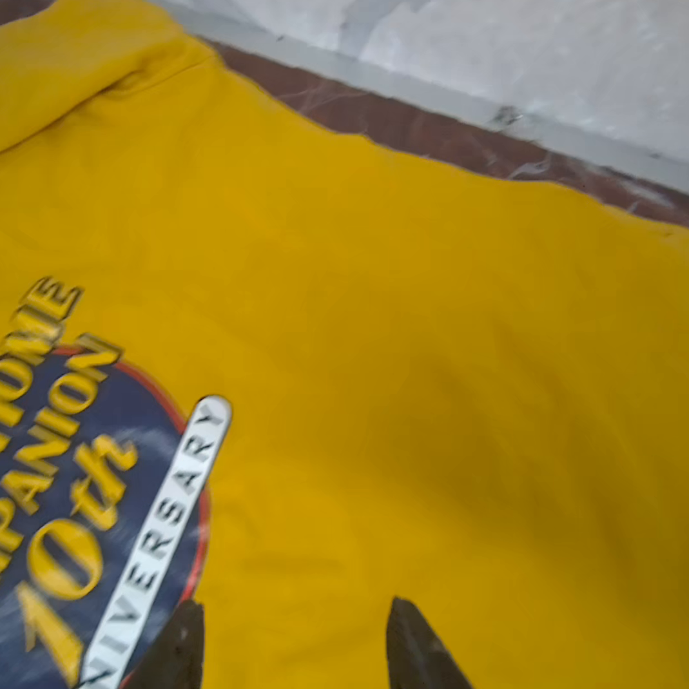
Operator: Straight-line distance, gripper fingertips to the yellow cloth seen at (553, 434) (millimeters)?
Robot: 182 mm
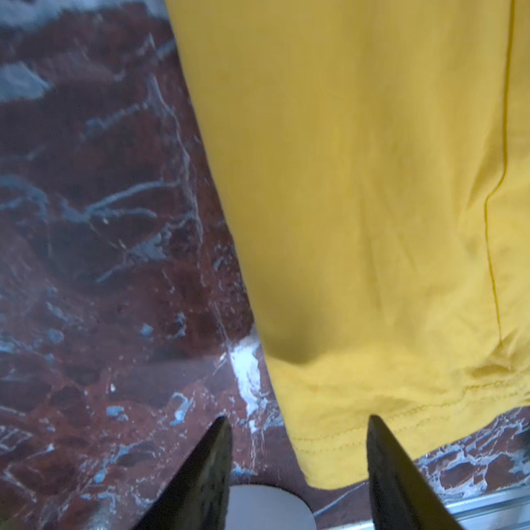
Operator: Straight-line distance, gripper fingertips to the cloth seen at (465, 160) (millimeters)?
Robot: 101 mm
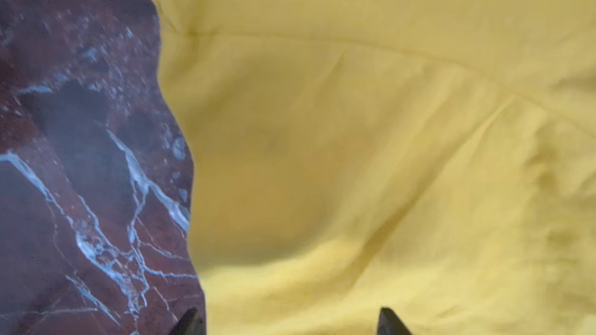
Operator: Straight-line distance, gripper fingertips to the cloth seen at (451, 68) (millimeters)?
Robot: 99 mm
